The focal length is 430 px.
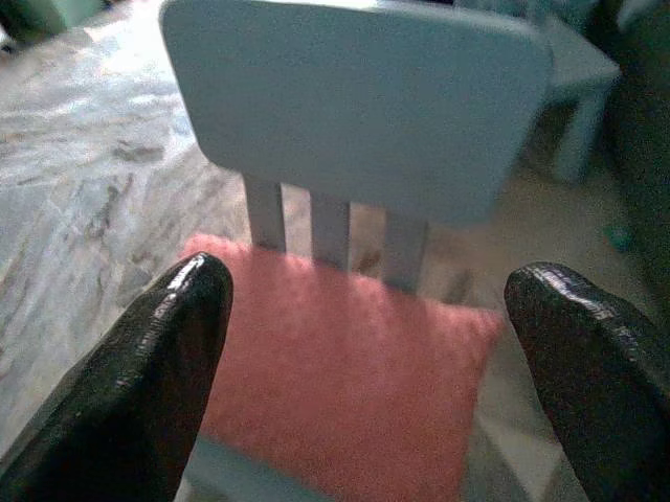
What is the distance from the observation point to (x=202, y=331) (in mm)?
81

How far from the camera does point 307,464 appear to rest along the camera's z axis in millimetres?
398

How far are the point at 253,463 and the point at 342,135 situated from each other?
36.0 cm

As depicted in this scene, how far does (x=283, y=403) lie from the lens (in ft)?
1.365

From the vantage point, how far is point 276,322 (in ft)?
1.524

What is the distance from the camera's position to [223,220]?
1111 mm

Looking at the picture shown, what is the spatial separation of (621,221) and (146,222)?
1.171 m

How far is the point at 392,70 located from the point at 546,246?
0.744 metres

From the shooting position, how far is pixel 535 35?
0.304 meters

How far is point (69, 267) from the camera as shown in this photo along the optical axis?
1072 millimetres

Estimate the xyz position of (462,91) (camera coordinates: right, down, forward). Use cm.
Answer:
(10.2, -12.8, 33.9)

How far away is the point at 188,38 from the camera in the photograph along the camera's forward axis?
41.9 centimetres

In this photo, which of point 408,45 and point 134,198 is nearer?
point 408,45

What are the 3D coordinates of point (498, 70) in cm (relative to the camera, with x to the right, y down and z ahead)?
(12.3, -13.6, 31.8)

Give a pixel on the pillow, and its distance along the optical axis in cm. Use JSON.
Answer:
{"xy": [345, 387], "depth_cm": 41.4}

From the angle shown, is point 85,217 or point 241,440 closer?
point 241,440

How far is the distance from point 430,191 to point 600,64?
72.1 cm

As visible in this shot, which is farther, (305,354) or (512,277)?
(305,354)
